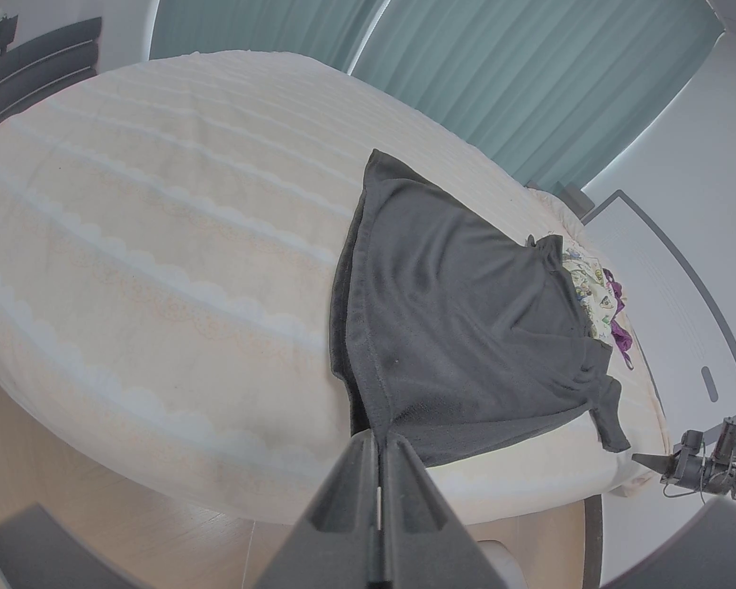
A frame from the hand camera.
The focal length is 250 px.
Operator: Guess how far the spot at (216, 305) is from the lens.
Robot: 14 cm.
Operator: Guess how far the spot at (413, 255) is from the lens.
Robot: 26 cm.
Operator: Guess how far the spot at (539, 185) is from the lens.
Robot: 154 cm.
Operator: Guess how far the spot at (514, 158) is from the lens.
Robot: 141 cm.
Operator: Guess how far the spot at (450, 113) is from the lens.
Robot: 128 cm.
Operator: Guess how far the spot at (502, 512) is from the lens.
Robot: 15 cm.
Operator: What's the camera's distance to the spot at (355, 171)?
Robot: 33 cm.
